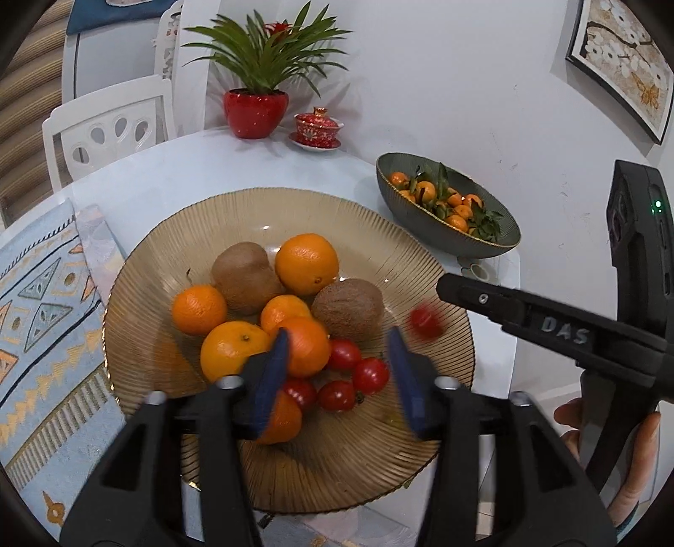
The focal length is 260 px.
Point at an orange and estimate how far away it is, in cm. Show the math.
Pixel: (307, 263)
Endpoints: (281, 281), (331, 245)
Size in the image = sqrt((331 - 281)**2 + (281 - 245)**2) = 62 px
Physical size ~ 5.4 cm
Depth = focal length * physical size / size in the image = 260 * 5.4 / 62 = 22.6 cm
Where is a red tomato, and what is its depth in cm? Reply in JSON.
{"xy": [335, 396], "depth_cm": 16.5}
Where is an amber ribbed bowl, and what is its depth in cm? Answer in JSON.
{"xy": [345, 460], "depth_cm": 13.7}
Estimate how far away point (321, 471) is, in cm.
12.7
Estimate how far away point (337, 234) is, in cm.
27.0
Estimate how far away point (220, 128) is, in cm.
56.1
